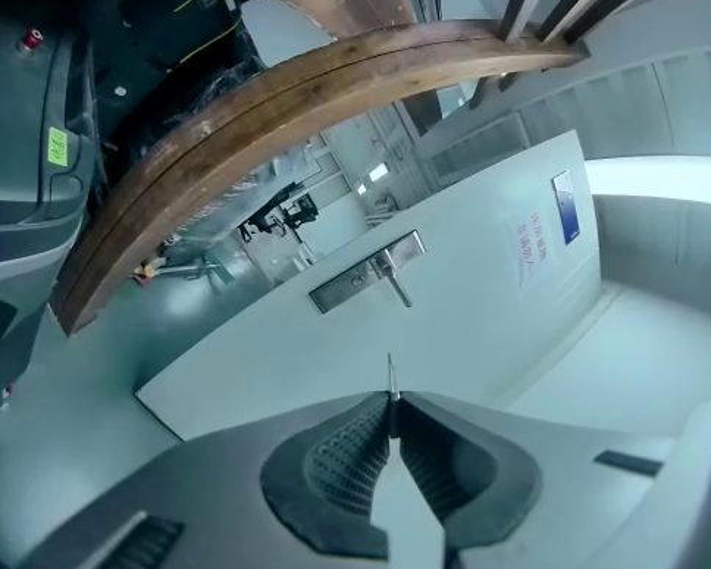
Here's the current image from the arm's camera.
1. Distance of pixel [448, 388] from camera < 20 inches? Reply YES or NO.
NO
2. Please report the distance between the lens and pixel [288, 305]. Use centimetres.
Close to 60.5 centimetres.
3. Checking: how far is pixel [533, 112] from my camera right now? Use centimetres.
Looks like 100.5 centimetres.
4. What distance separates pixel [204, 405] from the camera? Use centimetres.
66.2 centimetres, roughly.
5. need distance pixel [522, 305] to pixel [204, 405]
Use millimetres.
1213 millimetres or so.
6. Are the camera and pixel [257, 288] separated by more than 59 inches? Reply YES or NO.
YES
